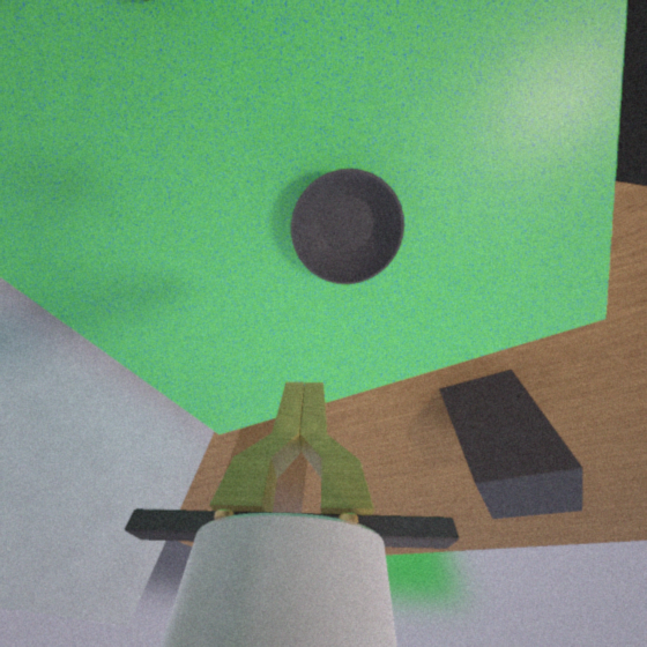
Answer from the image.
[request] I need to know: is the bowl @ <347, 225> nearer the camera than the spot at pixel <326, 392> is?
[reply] yes
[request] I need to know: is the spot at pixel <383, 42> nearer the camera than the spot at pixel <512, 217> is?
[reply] yes
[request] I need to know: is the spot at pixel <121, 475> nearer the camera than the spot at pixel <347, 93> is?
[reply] no
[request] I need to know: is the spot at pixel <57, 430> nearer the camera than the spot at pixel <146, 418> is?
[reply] yes
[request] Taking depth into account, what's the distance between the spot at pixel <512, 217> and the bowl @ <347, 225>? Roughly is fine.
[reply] 178 mm
